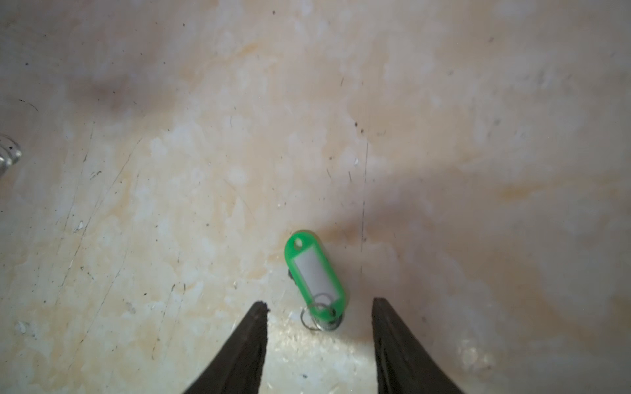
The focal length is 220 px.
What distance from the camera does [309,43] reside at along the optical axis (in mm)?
153

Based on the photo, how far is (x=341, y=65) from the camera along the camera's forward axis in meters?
0.14

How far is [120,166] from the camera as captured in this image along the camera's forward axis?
0.646ft

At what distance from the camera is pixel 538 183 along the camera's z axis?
0.11 metres

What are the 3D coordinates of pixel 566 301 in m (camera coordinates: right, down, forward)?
(0.112, 0.045, 0.100)

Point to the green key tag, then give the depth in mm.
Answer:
(315,272), 132 mm

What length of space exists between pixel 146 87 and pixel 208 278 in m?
0.17

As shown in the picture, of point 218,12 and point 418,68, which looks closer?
point 418,68

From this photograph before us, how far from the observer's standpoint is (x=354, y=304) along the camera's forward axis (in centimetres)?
12.6

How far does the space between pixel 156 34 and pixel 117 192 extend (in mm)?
139

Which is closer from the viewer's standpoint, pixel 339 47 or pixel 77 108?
pixel 339 47

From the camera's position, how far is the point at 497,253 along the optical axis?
0.11 m

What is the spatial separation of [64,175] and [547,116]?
0.39m

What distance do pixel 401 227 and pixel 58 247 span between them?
308mm

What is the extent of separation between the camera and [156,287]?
0.556 ft

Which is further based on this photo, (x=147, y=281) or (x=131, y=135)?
(x=131, y=135)

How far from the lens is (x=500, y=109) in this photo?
0.12m

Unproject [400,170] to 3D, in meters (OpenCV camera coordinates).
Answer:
(0.048, -0.013, 0.127)
